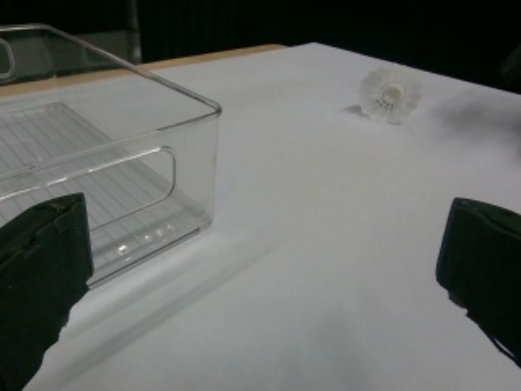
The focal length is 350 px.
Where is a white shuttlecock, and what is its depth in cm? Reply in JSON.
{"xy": [389, 87], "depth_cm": 39.4}
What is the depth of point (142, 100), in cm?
24.0
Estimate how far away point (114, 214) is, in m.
0.226
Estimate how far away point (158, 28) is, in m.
1.300
